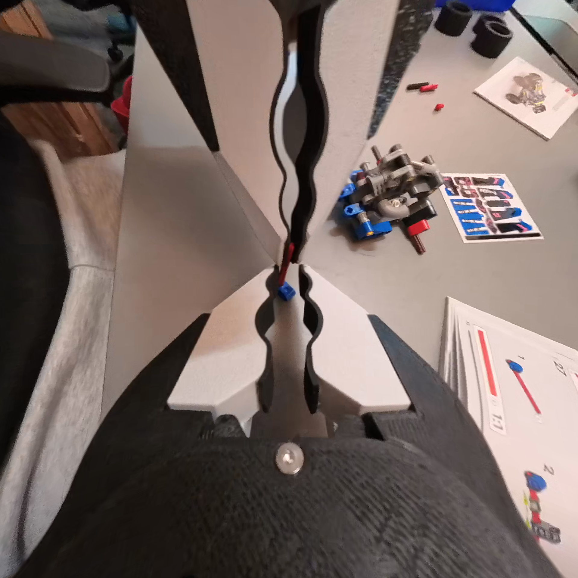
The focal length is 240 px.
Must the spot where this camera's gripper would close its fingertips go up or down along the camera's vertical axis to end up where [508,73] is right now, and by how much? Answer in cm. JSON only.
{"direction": "up", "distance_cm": 27.4}

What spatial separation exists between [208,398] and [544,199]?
352 millimetres

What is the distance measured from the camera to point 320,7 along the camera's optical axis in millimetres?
69

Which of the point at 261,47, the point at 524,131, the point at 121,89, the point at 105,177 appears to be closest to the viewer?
the point at 261,47

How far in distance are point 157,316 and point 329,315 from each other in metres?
0.114

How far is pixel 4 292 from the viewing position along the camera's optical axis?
155 mm

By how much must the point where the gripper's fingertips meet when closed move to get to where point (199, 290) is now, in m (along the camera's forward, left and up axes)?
(0.009, 0.060, -0.015)

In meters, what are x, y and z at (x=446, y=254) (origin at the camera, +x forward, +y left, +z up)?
(0.201, -0.131, 0.029)

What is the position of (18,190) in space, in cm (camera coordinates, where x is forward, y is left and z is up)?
(18.4, 20.5, 7.5)

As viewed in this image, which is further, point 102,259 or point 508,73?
point 508,73

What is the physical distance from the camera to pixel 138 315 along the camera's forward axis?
150mm

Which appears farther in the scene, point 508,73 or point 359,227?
point 508,73

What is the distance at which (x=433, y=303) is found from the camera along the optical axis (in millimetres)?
182

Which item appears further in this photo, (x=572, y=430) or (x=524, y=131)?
(x=524, y=131)

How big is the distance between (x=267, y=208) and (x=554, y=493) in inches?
7.84

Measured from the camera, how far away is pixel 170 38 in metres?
0.064

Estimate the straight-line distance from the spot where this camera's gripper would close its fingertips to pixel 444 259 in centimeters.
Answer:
13.6

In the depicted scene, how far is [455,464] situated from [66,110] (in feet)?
3.230

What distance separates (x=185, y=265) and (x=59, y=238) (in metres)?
0.119

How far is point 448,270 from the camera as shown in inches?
7.69

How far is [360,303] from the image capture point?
174 mm

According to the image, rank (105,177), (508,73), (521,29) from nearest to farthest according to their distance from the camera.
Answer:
(105,177)
(508,73)
(521,29)

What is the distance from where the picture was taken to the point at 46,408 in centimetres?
16.0

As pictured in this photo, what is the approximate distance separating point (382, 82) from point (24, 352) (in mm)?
246

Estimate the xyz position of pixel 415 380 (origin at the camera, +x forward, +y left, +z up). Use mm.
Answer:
(69, -36, -26)

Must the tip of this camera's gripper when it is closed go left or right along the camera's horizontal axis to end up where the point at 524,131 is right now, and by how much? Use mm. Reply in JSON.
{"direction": "right", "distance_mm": 278}

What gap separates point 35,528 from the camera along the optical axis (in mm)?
153
